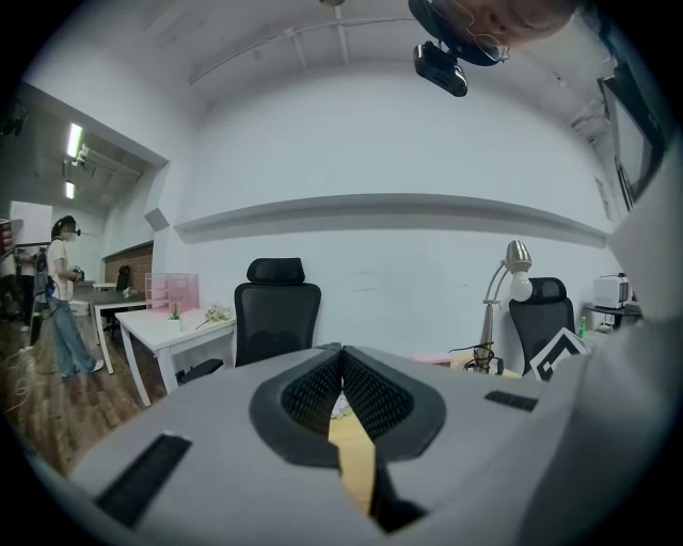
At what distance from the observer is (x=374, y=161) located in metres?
0.773

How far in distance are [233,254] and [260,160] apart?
687 mm

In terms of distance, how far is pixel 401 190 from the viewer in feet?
2.449

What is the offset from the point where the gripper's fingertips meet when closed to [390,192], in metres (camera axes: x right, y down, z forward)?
(0.240, -0.450, 0.646)

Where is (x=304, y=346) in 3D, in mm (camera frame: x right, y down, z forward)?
(-194, 402, 792)

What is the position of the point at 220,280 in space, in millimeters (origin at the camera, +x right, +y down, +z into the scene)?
(-926, 84, 1064)

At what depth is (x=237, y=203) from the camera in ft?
2.925

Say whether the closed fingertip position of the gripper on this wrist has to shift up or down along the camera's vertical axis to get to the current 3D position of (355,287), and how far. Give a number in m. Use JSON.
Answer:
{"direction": "down", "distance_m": 0.045}

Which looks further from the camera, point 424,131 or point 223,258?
point 223,258

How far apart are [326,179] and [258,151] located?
1.925 ft

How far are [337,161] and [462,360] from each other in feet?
3.559

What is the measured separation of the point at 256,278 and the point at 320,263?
39.1 centimetres

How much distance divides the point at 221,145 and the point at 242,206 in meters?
0.760

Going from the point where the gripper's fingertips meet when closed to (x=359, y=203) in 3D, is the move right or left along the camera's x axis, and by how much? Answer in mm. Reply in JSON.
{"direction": "right", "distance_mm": 93}

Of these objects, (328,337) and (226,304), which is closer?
(328,337)

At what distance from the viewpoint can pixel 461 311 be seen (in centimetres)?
81.3

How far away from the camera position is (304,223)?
0.969 meters

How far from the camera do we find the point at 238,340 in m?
0.775

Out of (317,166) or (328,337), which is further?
(328,337)

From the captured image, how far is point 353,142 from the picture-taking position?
0.795 metres

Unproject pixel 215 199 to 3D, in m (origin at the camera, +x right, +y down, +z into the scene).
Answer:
(-0.907, -0.506, 0.928)

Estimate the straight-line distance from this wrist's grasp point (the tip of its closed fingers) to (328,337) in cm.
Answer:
89.6

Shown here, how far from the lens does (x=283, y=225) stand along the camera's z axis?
0.992 metres

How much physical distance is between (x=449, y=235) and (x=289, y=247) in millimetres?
975

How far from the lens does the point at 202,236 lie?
111.4 cm
